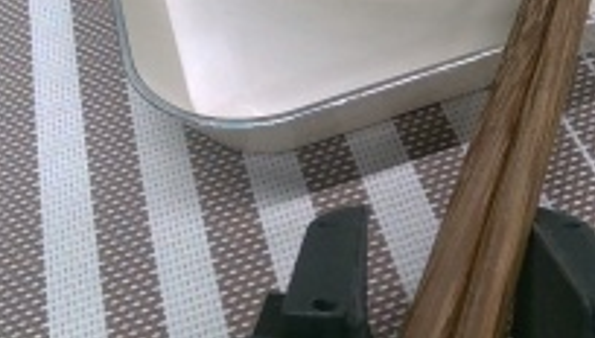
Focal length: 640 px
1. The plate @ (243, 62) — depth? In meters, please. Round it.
Roughly 0.16 meters.
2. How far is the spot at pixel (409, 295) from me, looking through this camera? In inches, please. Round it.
Roughly 4 inches.
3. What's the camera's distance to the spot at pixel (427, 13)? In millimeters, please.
Roughly 156 millimeters.
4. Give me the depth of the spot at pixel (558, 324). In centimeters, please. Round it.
Roughly 7 centimeters.
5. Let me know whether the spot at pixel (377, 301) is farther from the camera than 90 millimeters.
Yep.
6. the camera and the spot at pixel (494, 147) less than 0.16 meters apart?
Yep.
